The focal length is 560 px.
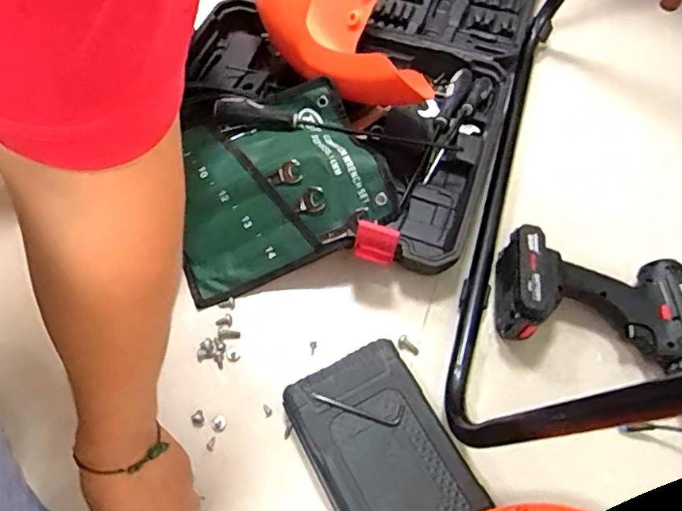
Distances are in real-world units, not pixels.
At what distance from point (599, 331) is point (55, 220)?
20.72 inches

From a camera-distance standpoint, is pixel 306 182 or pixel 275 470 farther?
pixel 306 182

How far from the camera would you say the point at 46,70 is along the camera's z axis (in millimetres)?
180

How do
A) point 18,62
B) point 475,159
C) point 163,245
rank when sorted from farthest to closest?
point 475,159 → point 163,245 → point 18,62

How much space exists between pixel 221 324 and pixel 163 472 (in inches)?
7.42

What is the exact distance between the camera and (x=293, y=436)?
531 millimetres

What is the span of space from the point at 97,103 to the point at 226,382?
0.404m

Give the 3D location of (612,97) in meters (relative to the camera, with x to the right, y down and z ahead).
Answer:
(0.430, -0.250, 0.896)

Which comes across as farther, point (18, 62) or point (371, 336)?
point (371, 336)

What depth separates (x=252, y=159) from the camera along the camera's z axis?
59.9 cm

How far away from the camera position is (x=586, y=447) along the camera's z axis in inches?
21.11

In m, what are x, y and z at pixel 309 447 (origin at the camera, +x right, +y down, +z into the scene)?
(-0.028, 0.170, 0.497)

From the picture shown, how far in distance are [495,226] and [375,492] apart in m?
0.316

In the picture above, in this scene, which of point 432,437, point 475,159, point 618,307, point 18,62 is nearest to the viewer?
point 18,62

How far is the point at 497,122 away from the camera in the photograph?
2.283 ft

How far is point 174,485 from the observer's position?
0.427 meters

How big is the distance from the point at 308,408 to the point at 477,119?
417 mm

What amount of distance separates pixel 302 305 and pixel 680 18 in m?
0.733

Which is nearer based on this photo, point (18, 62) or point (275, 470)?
point (18, 62)

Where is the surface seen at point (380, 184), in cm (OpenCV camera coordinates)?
(4.1, -7.3, 58.1)

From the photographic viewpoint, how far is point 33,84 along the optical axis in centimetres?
18.3

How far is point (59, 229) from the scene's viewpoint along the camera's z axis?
0.798 ft

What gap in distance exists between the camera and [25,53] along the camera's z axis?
17.5 centimetres
